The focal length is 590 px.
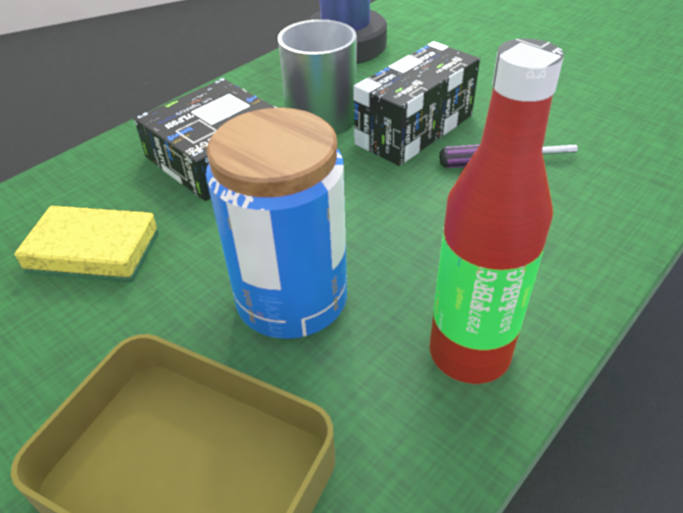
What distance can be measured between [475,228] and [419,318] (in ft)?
0.497

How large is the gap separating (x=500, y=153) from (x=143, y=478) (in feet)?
0.949

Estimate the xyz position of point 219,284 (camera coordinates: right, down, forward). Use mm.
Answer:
(-102, 23, 493)

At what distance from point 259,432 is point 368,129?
334 millimetres

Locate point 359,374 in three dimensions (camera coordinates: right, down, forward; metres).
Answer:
(0.013, 0.084, 0.427)

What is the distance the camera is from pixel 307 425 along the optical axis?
38.6 centimetres

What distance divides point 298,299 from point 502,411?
0.158 m

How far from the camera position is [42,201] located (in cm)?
57.8

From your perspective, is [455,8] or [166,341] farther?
[455,8]

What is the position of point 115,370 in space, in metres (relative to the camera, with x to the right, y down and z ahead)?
(-0.155, 0.078, 0.406)

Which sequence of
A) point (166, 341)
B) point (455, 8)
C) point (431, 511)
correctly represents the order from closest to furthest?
point (431, 511) < point (166, 341) < point (455, 8)

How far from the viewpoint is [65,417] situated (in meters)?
0.375

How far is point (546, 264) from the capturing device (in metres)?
0.499

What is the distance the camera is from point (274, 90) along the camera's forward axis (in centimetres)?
72.0

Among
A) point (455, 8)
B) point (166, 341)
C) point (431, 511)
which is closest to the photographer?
point (431, 511)

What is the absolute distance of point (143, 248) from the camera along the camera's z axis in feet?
1.675

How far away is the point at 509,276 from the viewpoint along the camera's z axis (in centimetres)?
34.1

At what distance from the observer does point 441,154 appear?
23.18 inches

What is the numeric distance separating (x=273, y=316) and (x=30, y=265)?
227 mm

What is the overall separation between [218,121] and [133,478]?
0.345m

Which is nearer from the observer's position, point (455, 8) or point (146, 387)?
point (146, 387)

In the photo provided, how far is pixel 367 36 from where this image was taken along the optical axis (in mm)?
744
